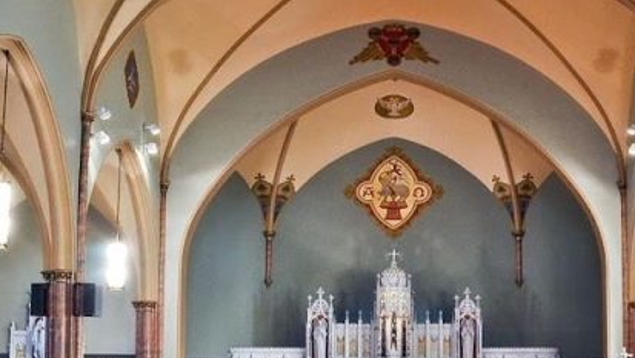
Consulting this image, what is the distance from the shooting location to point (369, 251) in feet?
89.8

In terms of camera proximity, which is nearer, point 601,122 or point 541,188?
point 601,122

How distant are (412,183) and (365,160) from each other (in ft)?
4.76

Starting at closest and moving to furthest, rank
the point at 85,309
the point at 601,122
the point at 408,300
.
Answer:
the point at 85,309
the point at 601,122
the point at 408,300

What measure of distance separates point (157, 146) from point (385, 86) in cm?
675

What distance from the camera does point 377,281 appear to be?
2660cm

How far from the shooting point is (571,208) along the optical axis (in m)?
26.6

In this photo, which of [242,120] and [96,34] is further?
[242,120]

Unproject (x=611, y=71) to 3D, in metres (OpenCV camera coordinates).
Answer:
(5.98, -2.19, 20.62)

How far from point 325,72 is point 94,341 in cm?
907

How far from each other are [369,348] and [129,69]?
9839 mm

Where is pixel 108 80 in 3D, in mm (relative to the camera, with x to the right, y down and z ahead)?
(-3661, -1707, 18534)

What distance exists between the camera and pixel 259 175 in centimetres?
2718

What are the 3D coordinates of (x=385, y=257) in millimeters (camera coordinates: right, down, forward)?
(1823, 2106, 27220)

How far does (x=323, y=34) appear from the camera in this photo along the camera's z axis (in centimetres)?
2252

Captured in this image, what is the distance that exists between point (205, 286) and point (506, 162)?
8.58 meters

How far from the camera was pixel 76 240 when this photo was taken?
1680 cm

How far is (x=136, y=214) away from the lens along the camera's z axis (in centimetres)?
2269

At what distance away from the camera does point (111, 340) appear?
25.9 meters

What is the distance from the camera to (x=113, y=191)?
2430cm

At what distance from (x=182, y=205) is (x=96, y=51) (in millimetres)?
7052

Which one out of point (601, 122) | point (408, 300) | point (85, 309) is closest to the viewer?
point (85, 309)
